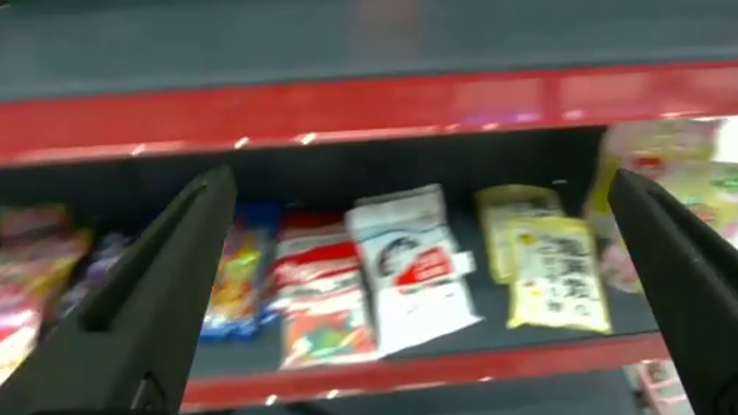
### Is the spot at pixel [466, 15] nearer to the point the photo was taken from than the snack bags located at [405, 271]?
Yes

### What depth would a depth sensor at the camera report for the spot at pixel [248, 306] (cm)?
Around 65.8 centimetres

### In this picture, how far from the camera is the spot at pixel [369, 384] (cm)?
Around 62.9 centimetres

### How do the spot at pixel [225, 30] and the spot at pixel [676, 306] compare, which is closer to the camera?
The spot at pixel [676, 306]

